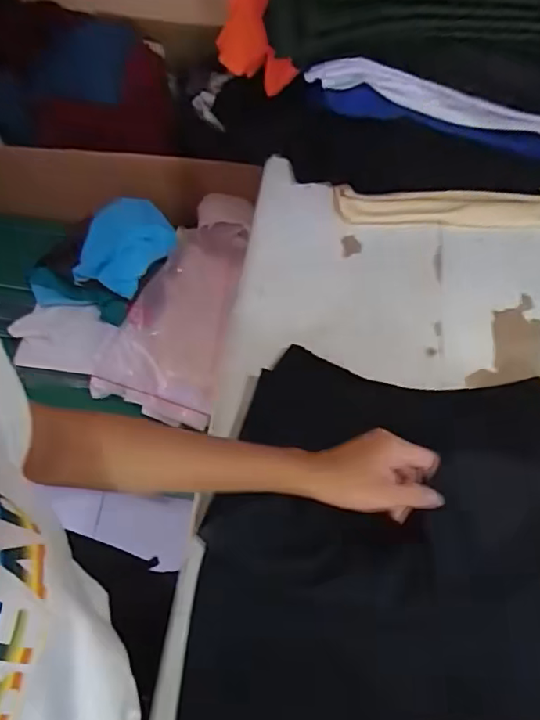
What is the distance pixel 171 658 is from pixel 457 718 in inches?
11.11

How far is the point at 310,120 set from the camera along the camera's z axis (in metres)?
0.711

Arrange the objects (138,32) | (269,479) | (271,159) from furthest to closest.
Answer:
(138,32) > (271,159) > (269,479)

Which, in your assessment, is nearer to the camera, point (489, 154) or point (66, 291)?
point (489, 154)

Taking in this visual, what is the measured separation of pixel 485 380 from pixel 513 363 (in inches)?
1.48

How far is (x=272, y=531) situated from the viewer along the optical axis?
0.443 m

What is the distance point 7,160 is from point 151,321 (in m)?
0.460

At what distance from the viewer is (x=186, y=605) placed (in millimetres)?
450

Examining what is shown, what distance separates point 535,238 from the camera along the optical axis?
2.212 ft

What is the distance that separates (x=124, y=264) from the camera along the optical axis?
1.004 m

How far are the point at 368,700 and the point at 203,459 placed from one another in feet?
1.039

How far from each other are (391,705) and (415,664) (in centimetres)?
4.5

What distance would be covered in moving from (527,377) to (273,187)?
1.235 feet

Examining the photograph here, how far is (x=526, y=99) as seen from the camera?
644 mm

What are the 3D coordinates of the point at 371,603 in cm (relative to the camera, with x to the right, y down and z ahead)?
(8.2, 19.8, 42.9)

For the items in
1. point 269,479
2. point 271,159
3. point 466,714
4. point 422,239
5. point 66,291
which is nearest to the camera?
point 269,479

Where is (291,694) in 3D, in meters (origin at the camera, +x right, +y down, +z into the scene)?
(0.022, 0.342, 0.530)

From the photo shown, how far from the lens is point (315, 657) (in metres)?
0.544

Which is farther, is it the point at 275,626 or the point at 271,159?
the point at 271,159

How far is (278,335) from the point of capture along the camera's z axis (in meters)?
0.598

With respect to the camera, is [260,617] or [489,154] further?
[489,154]

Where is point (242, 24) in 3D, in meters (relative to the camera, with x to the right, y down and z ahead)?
(-0.034, -0.399, 0.730)

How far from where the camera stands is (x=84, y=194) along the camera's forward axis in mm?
1177
